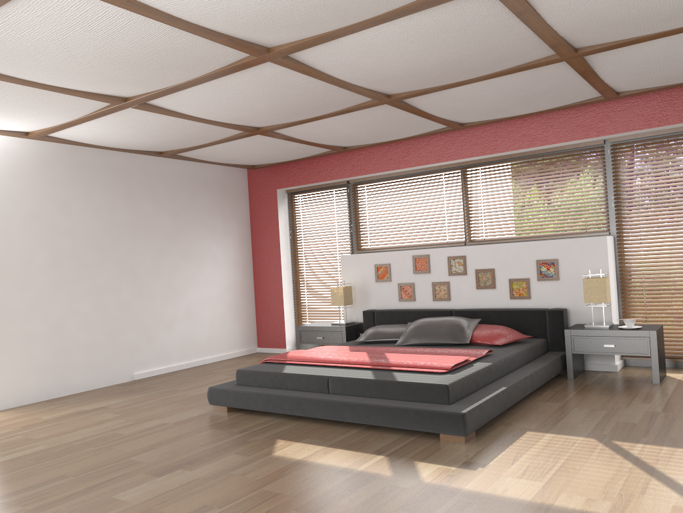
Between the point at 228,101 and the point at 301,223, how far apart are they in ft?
11.1

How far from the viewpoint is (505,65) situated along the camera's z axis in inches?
158

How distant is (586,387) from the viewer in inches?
184

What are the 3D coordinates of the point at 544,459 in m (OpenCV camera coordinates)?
(1.07, 1.07, 3.12)

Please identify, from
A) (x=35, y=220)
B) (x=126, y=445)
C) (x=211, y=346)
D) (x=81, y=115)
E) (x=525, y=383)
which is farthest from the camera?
(x=211, y=346)

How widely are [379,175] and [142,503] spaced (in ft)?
15.6

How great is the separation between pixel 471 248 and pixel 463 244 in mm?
335

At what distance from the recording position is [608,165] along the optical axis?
5.51 m

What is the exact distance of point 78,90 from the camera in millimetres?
3997

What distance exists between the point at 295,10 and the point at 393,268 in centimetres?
396

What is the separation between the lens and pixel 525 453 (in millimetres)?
3242

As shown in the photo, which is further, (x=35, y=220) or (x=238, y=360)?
(x=238, y=360)

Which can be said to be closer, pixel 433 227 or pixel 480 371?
pixel 480 371

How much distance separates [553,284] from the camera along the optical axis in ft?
18.1

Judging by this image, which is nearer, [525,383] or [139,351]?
[525,383]

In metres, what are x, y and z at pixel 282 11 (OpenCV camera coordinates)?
(-0.28, -1.18, 2.85)

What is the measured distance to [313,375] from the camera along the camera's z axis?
4.27m

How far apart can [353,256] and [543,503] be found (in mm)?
4424

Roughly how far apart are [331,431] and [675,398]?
246 centimetres

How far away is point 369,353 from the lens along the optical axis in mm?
4814

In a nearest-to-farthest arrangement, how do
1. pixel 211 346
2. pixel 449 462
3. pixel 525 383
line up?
pixel 449 462
pixel 525 383
pixel 211 346

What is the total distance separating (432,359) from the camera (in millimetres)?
4342

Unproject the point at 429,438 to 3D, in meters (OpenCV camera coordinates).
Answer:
(0.54, 1.11, 3.61)
